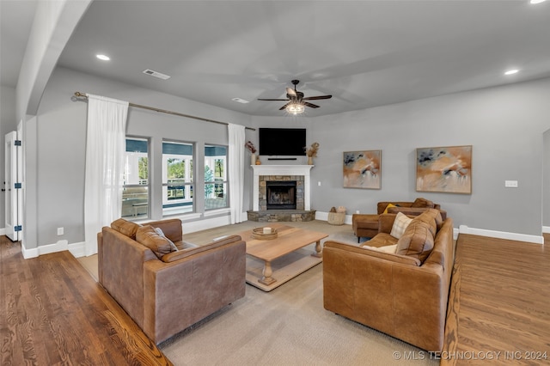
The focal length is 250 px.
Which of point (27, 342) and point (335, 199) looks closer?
point (27, 342)

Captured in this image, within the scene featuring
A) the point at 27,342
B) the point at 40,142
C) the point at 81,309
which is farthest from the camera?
the point at 40,142

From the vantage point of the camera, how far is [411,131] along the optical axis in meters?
5.78

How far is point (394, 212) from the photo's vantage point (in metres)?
4.42

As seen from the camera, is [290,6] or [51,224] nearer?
[290,6]

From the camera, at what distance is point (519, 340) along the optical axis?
2.04 m

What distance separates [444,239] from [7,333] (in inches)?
156

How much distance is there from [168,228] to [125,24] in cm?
259

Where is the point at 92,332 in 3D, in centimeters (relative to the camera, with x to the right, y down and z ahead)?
(-155, 127, 208)

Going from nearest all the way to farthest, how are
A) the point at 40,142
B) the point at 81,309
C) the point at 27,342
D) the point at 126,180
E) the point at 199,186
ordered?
1. the point at 27,342
2. the point at 81,309
3. the point at 40,142
4. the point at 126,180
5. the point at 199,186

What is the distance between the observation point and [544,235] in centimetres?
523

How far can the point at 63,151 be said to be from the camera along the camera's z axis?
13.2ft

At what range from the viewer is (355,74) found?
419 centimetres

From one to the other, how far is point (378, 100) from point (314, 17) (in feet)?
12.0

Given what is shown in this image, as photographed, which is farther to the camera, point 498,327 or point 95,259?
point 95,259

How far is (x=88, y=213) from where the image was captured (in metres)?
4.19

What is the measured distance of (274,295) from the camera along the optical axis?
2840mm

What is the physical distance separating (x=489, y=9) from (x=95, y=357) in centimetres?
474

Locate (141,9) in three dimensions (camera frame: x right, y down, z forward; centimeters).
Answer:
(-139, -181, 256)

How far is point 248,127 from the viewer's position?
711cm

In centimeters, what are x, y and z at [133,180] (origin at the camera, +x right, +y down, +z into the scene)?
(-300, -5, 522)

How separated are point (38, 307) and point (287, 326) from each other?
98.5 inches

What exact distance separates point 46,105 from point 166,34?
2.46m
